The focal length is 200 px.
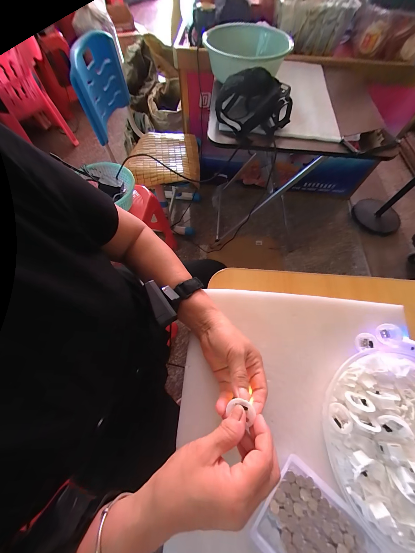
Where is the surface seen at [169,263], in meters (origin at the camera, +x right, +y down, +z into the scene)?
(-0.064, -0.022, 0.340)

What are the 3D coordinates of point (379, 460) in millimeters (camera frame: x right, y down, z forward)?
(215, 230, 251)

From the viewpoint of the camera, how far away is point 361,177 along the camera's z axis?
1242 mm

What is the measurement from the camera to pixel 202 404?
0.955 feet

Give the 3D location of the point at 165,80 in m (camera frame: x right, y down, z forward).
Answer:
(-0.314, -1.474, 1.511)

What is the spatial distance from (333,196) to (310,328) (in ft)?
4.733

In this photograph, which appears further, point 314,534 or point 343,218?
point 343,218

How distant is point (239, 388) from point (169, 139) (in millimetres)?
1235

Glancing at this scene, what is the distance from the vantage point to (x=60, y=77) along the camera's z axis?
1.796m

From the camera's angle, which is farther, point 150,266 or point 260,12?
point 260,12

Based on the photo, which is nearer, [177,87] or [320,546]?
[320,546]

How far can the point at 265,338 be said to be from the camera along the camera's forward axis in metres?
0.337

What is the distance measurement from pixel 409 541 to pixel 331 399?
0.148 metres

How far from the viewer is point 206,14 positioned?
3.145ft

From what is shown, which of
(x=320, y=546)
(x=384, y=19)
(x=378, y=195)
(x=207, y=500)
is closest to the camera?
(x=207, y=500)

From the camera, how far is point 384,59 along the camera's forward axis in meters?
0.852

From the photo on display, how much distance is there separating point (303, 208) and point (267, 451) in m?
1.471

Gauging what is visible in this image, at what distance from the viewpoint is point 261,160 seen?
1.164 metres

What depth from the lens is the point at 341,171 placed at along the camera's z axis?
122.7cm

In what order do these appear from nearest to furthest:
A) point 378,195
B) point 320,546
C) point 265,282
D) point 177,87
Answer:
point 320,546 → point 265,282 → point 177,87 → point 378,195

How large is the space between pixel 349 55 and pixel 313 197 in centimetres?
69.0

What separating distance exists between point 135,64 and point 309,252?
1708 mm

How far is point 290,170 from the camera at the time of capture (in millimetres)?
1304
